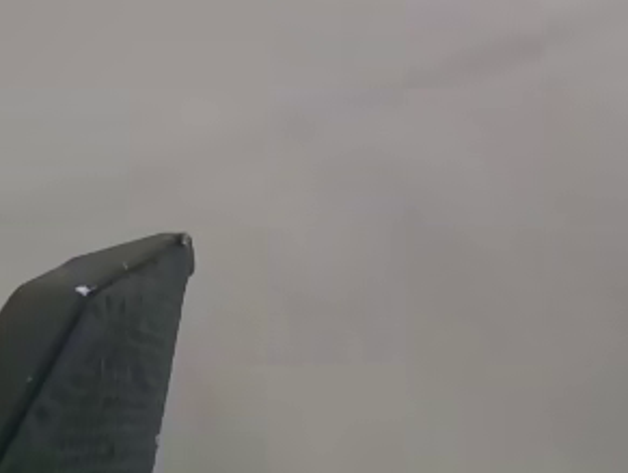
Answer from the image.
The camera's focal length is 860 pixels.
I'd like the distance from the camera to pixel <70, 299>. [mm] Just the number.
76
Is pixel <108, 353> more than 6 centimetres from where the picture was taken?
yes
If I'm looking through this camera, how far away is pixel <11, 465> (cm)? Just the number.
6.4
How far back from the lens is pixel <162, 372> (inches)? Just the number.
3.7
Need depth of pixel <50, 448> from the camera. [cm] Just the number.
6.9
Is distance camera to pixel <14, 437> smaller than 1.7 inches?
no
